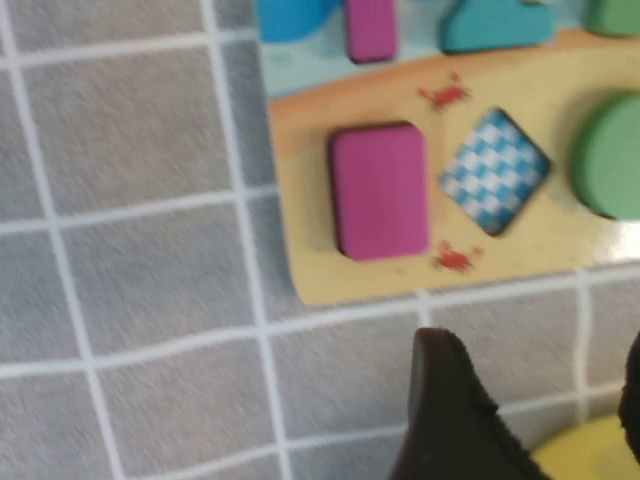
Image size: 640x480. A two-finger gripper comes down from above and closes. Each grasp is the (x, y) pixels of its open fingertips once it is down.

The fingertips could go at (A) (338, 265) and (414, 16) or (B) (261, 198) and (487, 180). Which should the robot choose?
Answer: B

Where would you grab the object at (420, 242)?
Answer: [[288, 197], [462, 185]]

